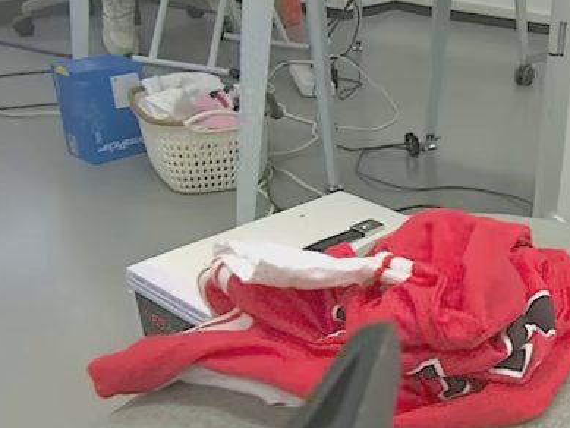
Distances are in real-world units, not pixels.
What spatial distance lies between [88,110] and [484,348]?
4.842 ft

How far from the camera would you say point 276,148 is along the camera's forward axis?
1724 millimetres

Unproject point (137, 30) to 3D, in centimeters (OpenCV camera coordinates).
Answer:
(-43.2, -56.7, 253.5)

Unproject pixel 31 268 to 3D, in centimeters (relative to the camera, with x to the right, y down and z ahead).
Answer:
(-39.5, 9.5, 132.1)

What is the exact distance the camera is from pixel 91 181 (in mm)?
1648

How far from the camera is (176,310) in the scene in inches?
32.26

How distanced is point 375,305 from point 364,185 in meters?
1.24

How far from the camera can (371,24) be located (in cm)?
306.2

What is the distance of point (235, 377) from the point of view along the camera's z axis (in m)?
0.36

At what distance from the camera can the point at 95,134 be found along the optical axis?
1.69m

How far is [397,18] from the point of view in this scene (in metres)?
3.18

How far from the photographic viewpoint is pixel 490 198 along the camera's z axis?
1.44 meters

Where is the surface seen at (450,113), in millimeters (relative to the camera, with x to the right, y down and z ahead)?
(453, -287, 1991)

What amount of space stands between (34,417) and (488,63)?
80.68 inches

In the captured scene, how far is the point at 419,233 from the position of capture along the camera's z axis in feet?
1.22

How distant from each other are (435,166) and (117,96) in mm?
679

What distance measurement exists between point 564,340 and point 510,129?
1616mm
